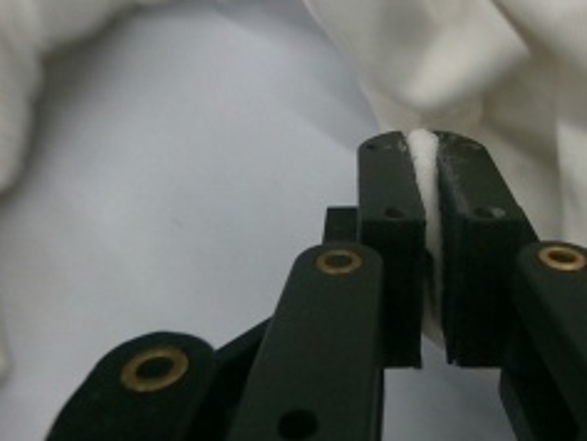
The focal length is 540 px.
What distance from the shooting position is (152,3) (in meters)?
0.17

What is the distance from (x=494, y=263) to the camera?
75 millimetres

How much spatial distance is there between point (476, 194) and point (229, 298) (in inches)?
2.69

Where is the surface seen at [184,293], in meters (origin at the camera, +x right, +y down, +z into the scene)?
(-0.025, 0.017, 0.134)

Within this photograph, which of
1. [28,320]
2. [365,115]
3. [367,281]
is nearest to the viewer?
[367,281]

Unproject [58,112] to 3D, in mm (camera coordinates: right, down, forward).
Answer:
(-68, -32, 169)

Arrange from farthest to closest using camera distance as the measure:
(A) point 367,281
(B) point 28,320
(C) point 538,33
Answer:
(B) point 28,320 > (C) point 538,33 > (A) point 367,281

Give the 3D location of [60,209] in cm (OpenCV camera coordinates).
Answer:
(-6.2, -0.3, 15.8)

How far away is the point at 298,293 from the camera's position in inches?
2.69

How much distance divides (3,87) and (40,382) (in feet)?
0.24

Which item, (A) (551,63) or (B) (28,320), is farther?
(B) (28,320)

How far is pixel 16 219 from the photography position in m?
0.16

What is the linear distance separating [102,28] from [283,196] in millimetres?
88

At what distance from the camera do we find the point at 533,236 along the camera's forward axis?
0.253 feet

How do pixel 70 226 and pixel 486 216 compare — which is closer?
pixel 486 216

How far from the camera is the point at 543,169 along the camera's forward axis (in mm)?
95

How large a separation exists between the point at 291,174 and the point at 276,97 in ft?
0.07

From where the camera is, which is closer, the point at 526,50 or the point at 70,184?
the point at 526,50

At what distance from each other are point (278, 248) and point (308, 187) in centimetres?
1.6

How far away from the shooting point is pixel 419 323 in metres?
0.08

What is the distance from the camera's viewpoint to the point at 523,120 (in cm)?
9.7

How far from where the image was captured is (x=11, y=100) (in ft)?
0.47
